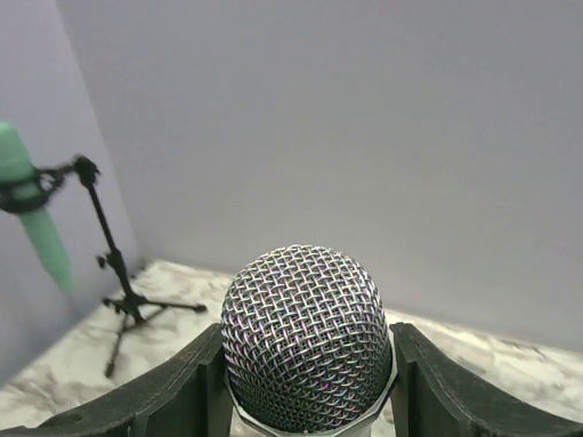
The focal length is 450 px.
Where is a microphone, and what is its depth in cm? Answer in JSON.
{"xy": [310, 367], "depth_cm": 10.7}
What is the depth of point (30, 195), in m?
0.533
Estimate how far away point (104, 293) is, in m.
0.893
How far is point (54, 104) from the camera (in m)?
0.717
